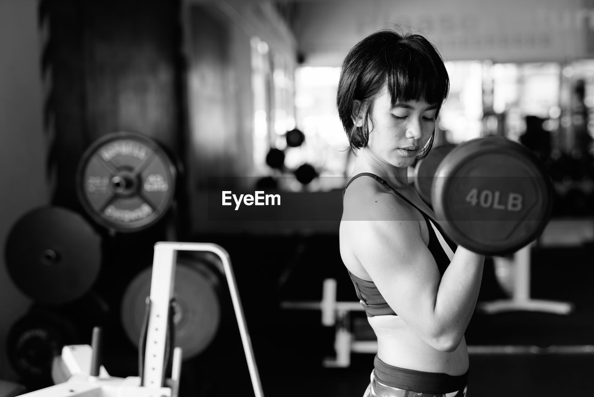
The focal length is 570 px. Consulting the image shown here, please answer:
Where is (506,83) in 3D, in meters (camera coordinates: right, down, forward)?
(3.64, -1.99, 9.92)

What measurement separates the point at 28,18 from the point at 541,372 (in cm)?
308

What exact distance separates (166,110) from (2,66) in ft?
5.16

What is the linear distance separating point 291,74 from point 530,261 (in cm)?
453

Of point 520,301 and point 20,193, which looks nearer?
point 20,193

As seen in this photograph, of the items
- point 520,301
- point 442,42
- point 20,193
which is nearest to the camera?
point 20,193

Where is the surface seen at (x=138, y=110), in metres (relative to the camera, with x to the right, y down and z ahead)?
(-1.02, -0.56, 3.64)

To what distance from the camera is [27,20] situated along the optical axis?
9.25ft

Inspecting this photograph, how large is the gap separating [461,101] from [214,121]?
588 cm

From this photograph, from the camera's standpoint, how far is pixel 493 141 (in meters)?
0.63

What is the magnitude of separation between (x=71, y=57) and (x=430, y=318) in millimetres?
2810

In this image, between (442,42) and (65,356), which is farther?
(442,42)

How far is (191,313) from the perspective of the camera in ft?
7.84

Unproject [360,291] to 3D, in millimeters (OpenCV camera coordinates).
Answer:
(99, 145, 891)

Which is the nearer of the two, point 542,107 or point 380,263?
point 380,263

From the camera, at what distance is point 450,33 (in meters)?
6.45

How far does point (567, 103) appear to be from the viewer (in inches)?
370

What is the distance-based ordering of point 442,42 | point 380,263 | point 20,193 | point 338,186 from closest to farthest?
point 380,263
point 338,186
point 20,193
point 442,42

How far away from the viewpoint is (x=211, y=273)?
245 centimetres

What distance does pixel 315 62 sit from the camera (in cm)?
736

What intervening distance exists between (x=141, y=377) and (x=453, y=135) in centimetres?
669

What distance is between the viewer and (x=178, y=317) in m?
2.39

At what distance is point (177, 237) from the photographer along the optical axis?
2.76m
